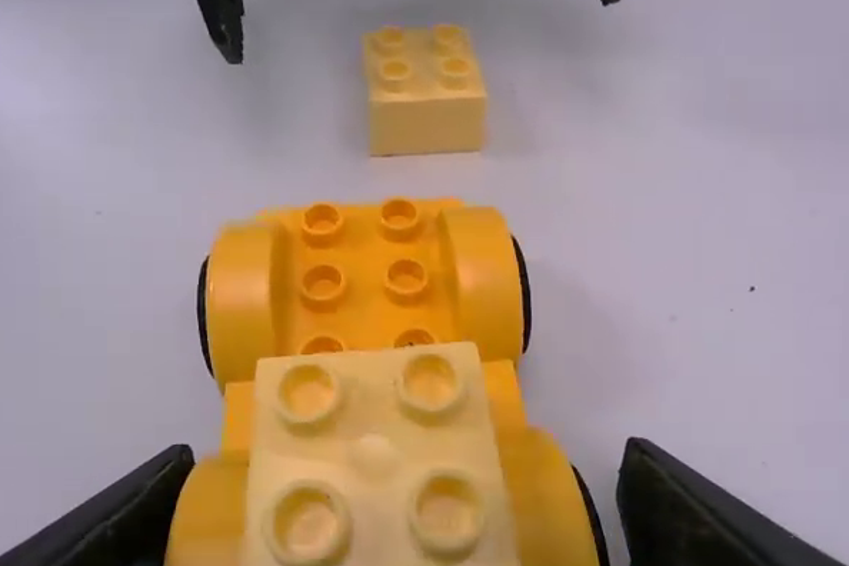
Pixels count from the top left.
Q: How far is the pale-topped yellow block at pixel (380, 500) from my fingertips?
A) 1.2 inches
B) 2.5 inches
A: A)
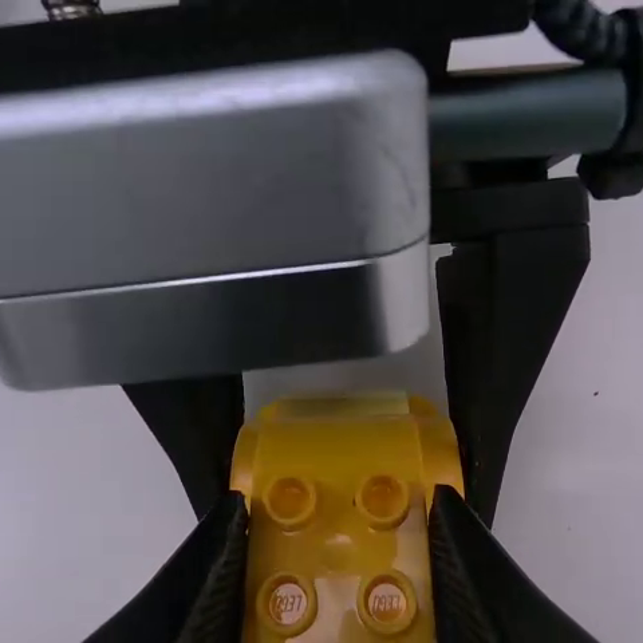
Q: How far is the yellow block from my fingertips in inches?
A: 0.3 inches
